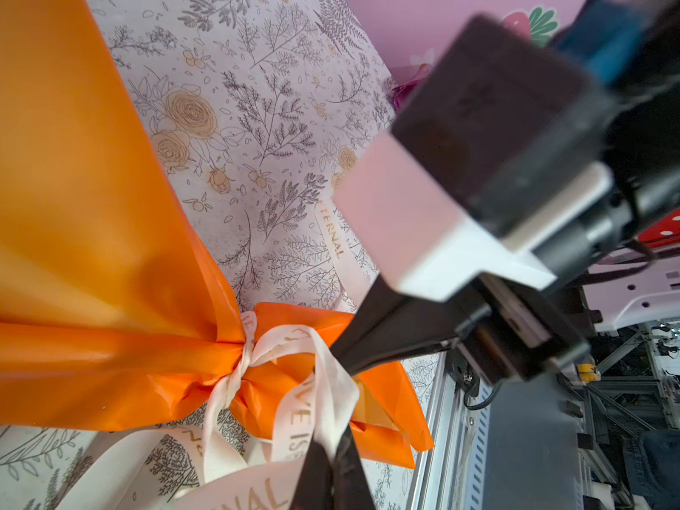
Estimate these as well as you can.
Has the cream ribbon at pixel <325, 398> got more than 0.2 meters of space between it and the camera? no
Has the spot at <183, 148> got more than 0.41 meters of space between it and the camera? no
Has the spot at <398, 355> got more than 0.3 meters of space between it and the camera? no
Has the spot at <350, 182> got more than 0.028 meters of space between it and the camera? yes
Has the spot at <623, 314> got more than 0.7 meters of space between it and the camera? no
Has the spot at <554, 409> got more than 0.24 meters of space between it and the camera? yes
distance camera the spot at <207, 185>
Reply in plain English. Around 0.228 meters.
